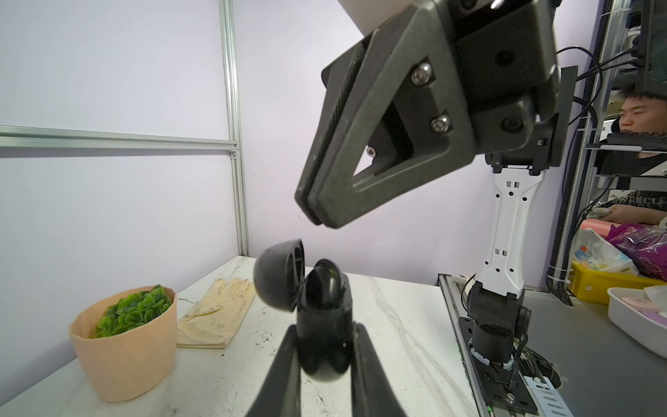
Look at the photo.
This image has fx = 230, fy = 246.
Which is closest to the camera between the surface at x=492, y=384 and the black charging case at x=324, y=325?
black charging case at x=324, y=325
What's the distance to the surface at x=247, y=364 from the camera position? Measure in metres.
0.438
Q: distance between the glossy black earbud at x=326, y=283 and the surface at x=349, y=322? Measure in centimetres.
1.4
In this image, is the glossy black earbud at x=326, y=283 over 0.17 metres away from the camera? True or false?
False
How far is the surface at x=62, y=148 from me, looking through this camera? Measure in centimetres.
43.1
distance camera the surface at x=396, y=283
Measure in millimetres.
712
